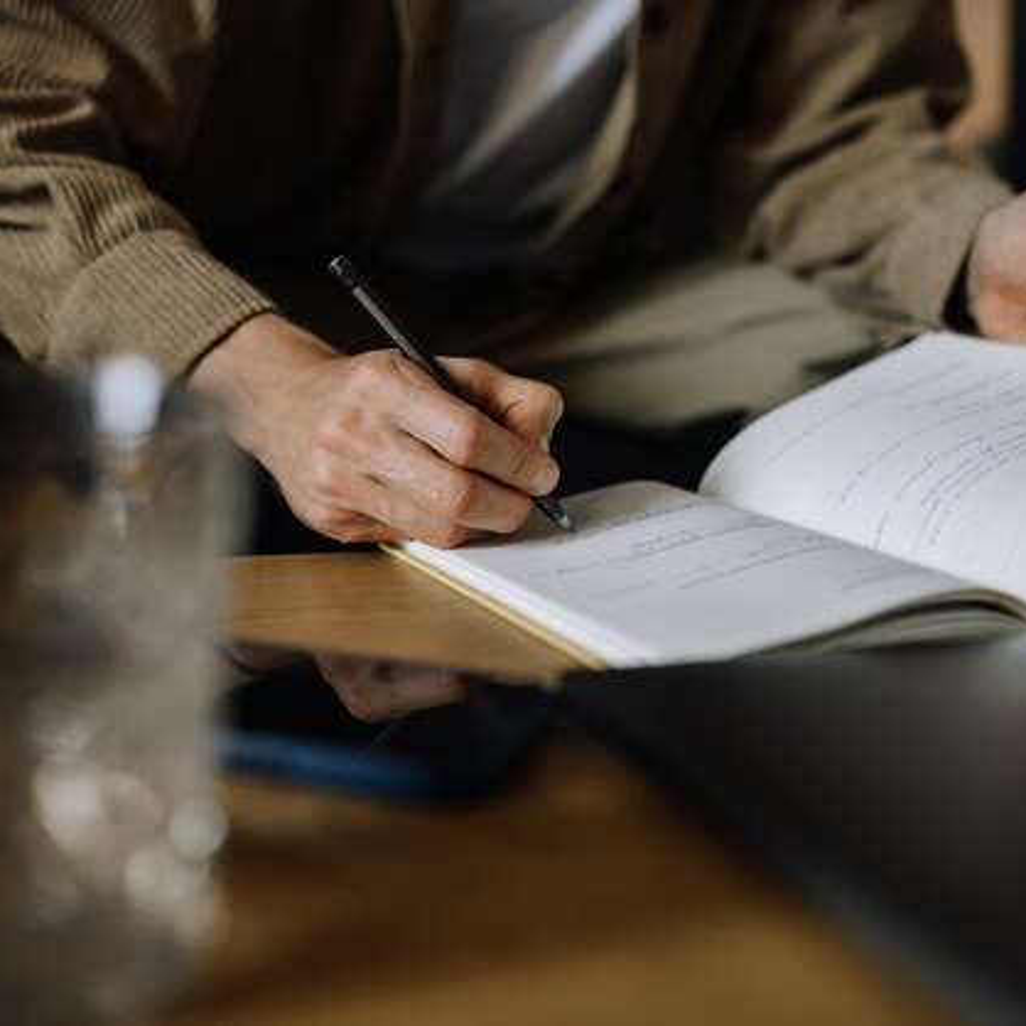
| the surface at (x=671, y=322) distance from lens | 123.1cm |
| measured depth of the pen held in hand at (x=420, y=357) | 83.4cm |
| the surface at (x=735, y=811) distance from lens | 57.9cm |
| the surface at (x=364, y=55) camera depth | 113.4cm |
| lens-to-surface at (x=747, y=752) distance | 60.8cm |
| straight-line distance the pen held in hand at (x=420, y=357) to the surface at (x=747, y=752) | 27.4cm |
